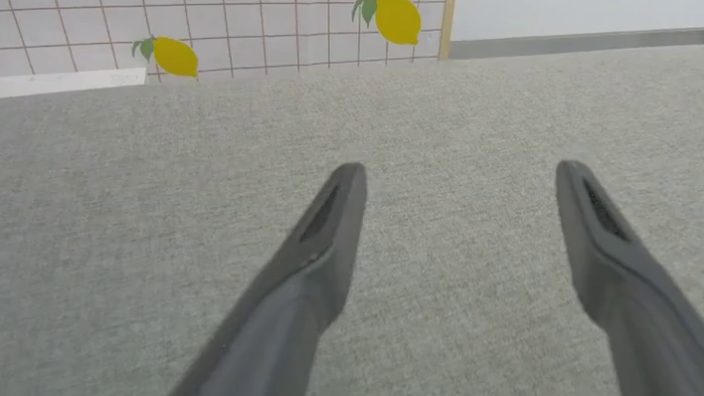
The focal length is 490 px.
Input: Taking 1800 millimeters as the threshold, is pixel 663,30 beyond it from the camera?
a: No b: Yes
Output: a
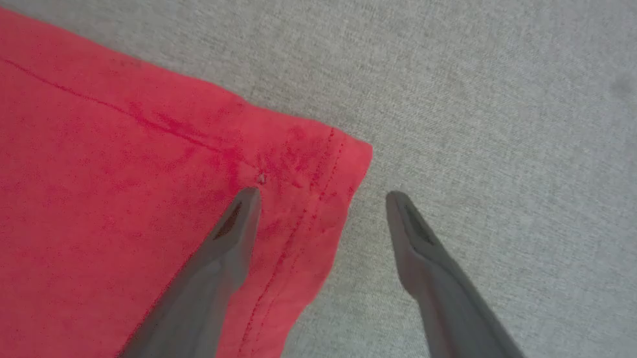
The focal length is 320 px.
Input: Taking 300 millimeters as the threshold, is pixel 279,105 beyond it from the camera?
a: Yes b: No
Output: b
